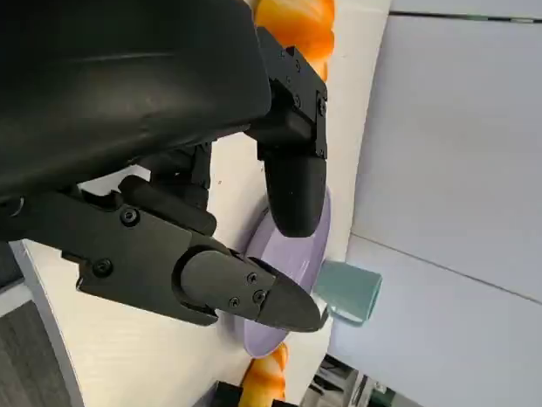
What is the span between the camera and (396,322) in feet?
2.37

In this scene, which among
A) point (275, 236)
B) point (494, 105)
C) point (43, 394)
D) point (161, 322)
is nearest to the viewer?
point (161, 322)

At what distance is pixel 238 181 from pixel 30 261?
0.17 meters

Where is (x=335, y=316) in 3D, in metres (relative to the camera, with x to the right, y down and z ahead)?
(0.119, 0.208, 0.629)

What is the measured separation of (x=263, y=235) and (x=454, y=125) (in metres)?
0.39

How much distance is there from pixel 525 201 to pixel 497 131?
0.11 metres

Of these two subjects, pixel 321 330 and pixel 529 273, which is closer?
pixel 529 273

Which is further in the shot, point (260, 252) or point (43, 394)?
point (43, 394)

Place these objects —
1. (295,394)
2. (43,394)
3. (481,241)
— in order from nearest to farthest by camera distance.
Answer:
(481,241)
(295,394)
(43,394)

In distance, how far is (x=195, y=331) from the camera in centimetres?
28.8

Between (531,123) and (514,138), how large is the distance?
0.088 feet

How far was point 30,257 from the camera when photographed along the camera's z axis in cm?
14.8

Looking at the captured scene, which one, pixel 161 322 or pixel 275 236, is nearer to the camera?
pixel 161 322

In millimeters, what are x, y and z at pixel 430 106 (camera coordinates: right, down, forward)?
(252, -153, 535)

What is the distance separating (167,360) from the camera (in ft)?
0.86

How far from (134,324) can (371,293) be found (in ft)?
1.32

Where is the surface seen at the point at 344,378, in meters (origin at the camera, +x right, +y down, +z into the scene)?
(0.309, 0.741, 1.438)

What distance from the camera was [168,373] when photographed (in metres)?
0.27

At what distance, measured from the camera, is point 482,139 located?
19.99 inches

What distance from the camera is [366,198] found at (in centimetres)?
66.1

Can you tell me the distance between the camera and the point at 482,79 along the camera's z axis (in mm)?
482

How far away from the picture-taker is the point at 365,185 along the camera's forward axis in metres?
0.65

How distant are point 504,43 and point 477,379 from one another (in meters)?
0.60
